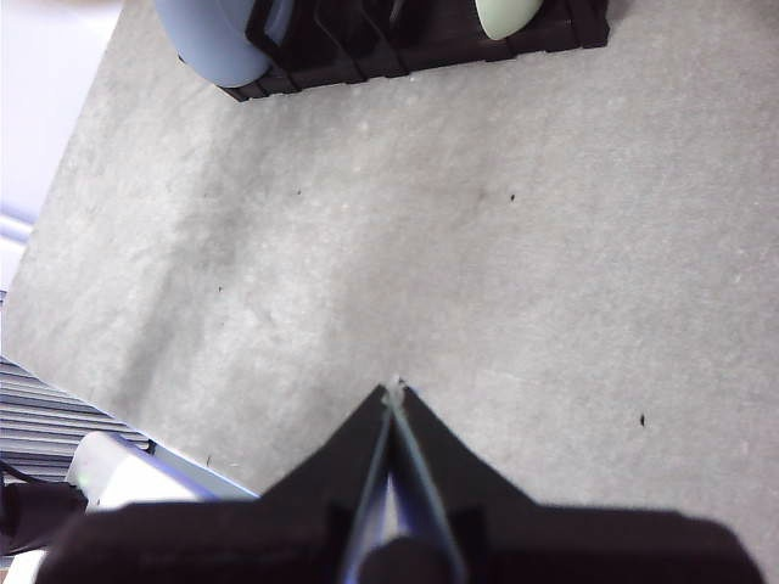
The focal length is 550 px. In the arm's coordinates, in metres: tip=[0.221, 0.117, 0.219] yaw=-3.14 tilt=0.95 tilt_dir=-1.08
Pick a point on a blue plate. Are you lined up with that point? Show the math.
Blue plate: pixel (214, 37)
Going straight down, the gripper lands at: (611, 480)
Error right in the picture ≈ -0.247 m
Error up in the picture ≈ 0.360 m
Picture right, in the arm's axes = (cos(yaw), sin(yaw)) = (cos(-3.14), sin(-3.14)) = (-1.000, -0.002)
Picture up, in the arm's axes = (-sin(yaw), cos(yaw)) = (0.002, -1.000)
Move = error right × picture right + error up × picture up = -0.247 × (-1.000, -0.002) + 0.360 × (0.002, -1.000) = (0.248, -0.360) m
New position = tip + move = (0.221, 0.117) + (0.248, -0.360) = (0.469, -0.243) m
Length of the move = √(0.248² + (-0.360)²) = 0.437 m
Lined up (within 0.02 m)? 0.437 ≥ 0.02, so no
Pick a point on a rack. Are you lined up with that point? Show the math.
Rack: pixel (401, 43)
Going straight down, the gripper lands at: (611, 480)
Error right in the picture ≈ -0.111 m
Error up in the picture ≈ 0.352 m
Picture right, in the arm's axes = (cos(yaw), sin(yaw)) = (cos(-3.14), sin(-3.14)) = (-1.000, -0.002)
Picture up, in the arm's axes = (-sin(yaw), cos(yaw)) = (0.002, -1.000)
Move = error right × picture right + error up × picture up = -0.111 × (-1.000, -0.002) + 0.352 × (0.002, -1.000) = (0.112, -0.352) m
New position = tip + move = (0.221, 0.117) + (0.112, -0.352) = (0.333, -0.235) m
Length of the move = √(0.112² + (-0.352)²) = 0.369 m
Lined up (within 0.02 m)? 0.369 ≥ 0.02, so no
